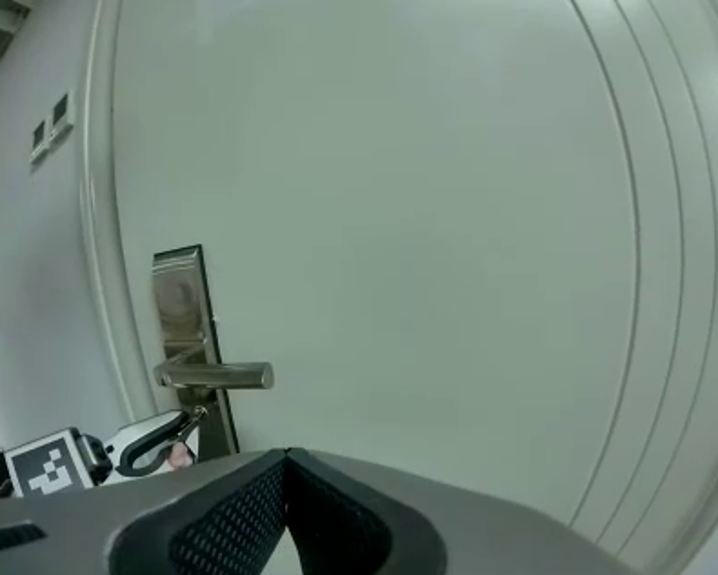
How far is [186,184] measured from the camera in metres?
0.249

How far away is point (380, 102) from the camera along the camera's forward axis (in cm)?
22.9

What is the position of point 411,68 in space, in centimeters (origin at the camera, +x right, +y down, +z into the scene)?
(5.7, -19.7, 22.3)

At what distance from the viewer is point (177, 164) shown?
248 mm

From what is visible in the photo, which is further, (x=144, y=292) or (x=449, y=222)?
(x=144, y=292)

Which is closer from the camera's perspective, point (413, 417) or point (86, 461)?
point (86, 461)

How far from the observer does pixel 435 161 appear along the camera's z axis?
230mm

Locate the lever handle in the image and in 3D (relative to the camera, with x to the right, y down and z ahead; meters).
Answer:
[219, 375], at (-0.117, 0.076, 0.206)

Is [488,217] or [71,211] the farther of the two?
[71,211]

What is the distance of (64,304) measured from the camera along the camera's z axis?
13.50 inches

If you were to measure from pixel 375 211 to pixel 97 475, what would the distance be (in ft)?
1.040

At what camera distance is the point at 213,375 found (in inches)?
8.12

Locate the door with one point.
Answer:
[466, 217]

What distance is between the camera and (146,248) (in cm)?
26.0

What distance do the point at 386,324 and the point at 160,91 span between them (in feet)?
1.215

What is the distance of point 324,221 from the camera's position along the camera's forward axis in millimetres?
242

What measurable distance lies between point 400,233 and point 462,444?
209mm

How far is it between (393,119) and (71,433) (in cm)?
37.2

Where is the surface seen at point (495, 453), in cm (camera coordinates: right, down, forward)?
(14.5, 16.1, 24.8)
